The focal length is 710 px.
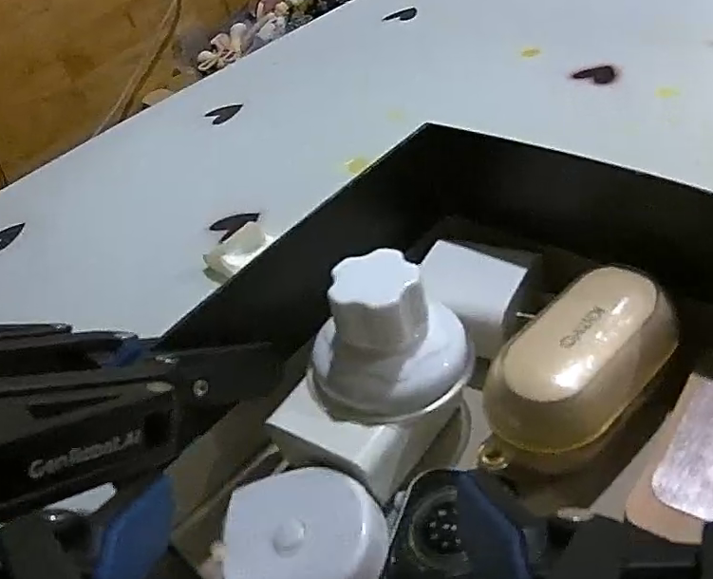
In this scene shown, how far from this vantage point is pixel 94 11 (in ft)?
3.32

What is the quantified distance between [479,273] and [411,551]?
0.10 metres

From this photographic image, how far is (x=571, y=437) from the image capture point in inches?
7.50

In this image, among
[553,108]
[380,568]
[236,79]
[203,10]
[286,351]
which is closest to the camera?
[380,568]

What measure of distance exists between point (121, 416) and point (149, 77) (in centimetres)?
106.7

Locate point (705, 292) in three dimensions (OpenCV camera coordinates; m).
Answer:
(0.114, 0.001, 0.210)

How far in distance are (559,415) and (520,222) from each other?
0.299 ft

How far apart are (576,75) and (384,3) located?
0.25 m

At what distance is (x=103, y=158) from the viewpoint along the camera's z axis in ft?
1.63

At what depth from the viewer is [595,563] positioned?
0.254ft

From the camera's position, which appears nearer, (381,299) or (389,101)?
(381,299)

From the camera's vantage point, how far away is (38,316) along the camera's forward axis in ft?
1.17

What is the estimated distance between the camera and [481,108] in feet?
1.32

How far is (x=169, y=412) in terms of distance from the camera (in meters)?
0.17

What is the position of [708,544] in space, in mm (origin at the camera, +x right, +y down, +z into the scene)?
(46, 32, 79)

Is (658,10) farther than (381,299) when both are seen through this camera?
Yes

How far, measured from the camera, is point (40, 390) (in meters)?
0.15

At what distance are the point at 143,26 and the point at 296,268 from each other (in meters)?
0.99

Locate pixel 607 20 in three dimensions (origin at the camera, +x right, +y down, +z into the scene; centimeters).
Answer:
(17.8, -18.9, 45.1)

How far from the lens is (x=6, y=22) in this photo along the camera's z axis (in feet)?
3.07

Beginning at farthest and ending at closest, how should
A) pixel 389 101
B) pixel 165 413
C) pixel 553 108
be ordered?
pixel 389 101 > pixel 553 108 > pixel 165 413

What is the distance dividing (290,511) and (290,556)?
0.01m

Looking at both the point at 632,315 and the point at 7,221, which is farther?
the point at 7,221
